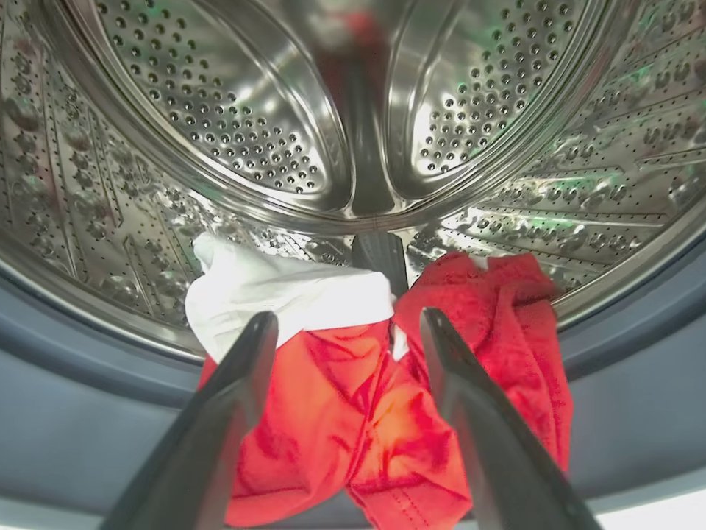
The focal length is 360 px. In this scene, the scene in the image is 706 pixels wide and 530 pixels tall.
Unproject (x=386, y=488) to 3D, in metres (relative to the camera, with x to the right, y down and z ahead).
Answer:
(0.015, 0.098, 0.152)

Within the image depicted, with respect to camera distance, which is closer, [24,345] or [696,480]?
[696,480]

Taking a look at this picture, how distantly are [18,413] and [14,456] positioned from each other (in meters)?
0.02

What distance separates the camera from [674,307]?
162 mm

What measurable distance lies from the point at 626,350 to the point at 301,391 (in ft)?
0.52

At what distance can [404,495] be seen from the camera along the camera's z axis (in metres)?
0.15

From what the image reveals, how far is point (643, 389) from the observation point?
0.503 ft

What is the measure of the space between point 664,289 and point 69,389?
0.30m

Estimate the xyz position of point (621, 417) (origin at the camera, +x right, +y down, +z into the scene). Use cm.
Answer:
(12.1, 6.9, 15.3)

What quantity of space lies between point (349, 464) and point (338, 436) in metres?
0.01

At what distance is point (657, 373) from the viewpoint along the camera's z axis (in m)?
0.15

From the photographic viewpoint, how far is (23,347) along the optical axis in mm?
181

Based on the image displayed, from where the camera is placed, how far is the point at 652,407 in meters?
0.15

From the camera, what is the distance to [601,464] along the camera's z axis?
146mm

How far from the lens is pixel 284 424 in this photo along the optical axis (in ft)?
0.51

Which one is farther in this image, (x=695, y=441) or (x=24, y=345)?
(x=24, y=345)

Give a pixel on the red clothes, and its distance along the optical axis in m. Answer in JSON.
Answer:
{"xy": [346, 419], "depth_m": 0.160}
